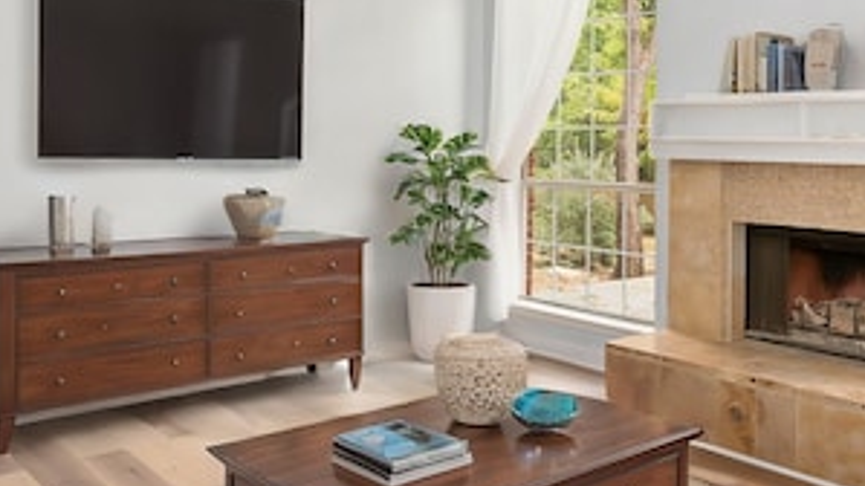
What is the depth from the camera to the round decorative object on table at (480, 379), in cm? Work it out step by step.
Edges: (433, 374), (528, 374)
Real size across the line of sight ≈ 25.1 cm
Apparent size = 528 - 433 = 95 px
Focal length ≈ 960 px
Distance from the camera = focal length · real size / apparent size = 960 · 25.1 / 95 = 253.6 cm
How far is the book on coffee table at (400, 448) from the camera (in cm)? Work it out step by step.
Edges: (341, 458), (455, 436)
Real size across the line of sight ≈ 27.4 cm
Apparent size = √((455 - 341)² + (458 - 436)²) = 116 px
Distance from the camera = focal length · real size / apparent size = 960 · 27.4 / 116 = 226.8 cm
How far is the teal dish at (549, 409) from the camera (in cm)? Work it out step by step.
Edges: (510, 409), (580, 409)
Real size across the line of sight ≈ 18.8 cm
Apparent size = 580 - 510 = 70 px
Distance from the camera = focal length · real size / apparent size = 960 · 18.8 / 70 = 257.8 cm
